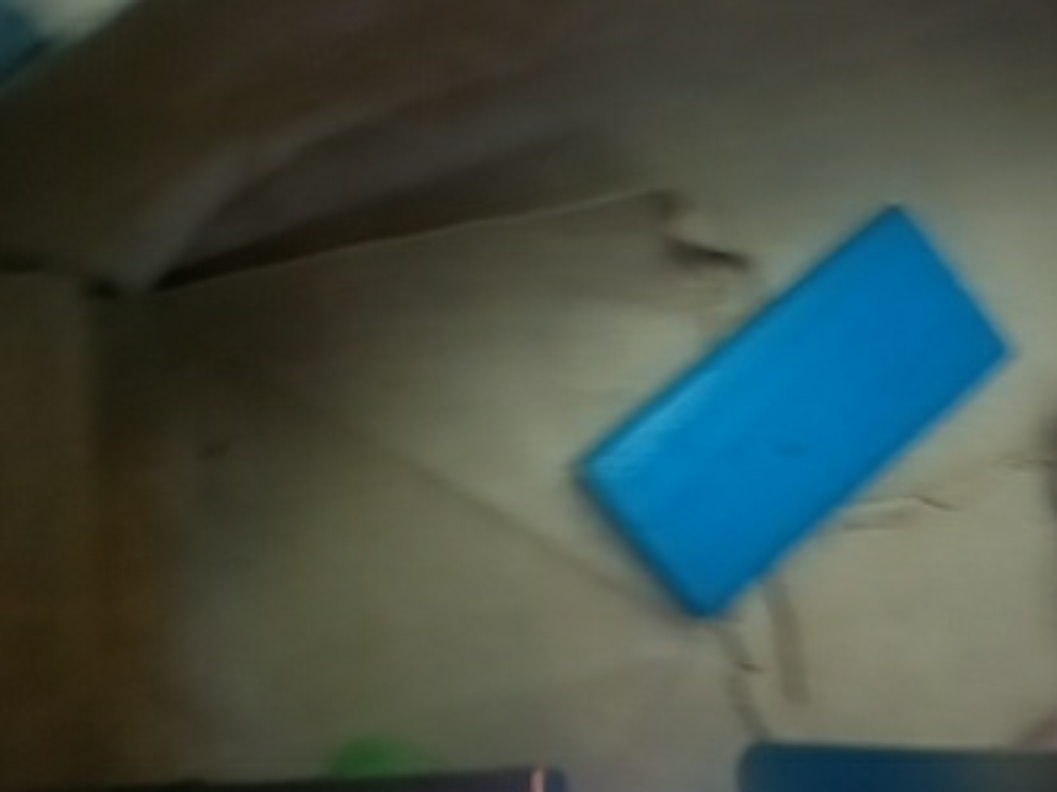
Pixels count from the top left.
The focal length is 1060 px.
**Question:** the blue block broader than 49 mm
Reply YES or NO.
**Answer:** NO.

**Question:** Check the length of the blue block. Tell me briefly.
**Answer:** I make the blue block about 62 mm.

